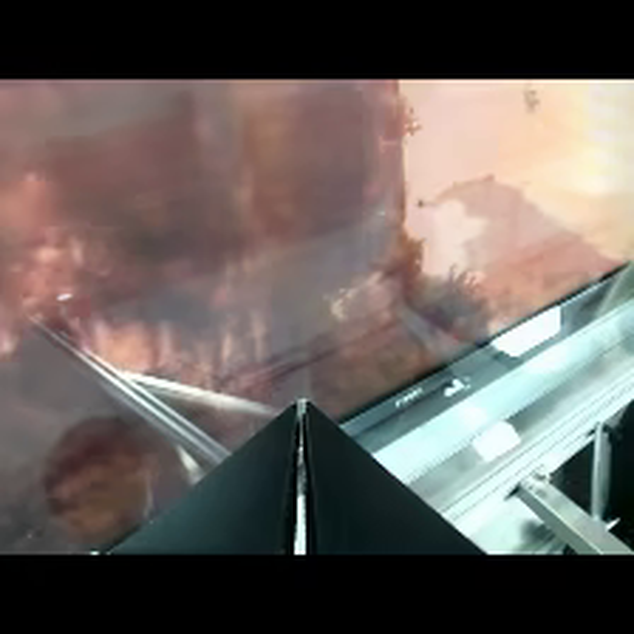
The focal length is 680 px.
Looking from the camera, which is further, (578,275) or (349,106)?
(578,275)

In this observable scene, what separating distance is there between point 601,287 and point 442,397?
0.729 ft

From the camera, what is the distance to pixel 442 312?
0.51 m

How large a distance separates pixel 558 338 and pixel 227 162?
0.38 meters

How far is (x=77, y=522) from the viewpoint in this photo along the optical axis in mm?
369

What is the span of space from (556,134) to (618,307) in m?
0.21

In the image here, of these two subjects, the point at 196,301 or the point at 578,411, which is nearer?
the point at 196,301

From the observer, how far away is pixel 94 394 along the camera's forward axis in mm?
356

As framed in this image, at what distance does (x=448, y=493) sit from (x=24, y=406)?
0.35 m

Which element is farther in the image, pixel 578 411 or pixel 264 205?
pixel 578 411

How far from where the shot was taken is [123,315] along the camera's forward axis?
0.35 m

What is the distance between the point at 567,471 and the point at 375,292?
1.025 ft

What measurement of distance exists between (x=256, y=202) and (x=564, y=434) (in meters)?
0.40

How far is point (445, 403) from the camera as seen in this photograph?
53.2cm

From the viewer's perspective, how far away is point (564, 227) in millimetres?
576

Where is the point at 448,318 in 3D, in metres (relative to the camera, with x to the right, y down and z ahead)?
(0.116, -0.007, 0.515)

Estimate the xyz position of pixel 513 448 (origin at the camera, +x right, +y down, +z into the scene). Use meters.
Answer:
(0.191, 0.106, 0.594)

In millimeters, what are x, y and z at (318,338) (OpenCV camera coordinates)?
(15, 7, 438)

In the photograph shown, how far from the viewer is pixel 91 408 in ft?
1.17

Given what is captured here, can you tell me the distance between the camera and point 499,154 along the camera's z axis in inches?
19.67

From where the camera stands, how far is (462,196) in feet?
1.60
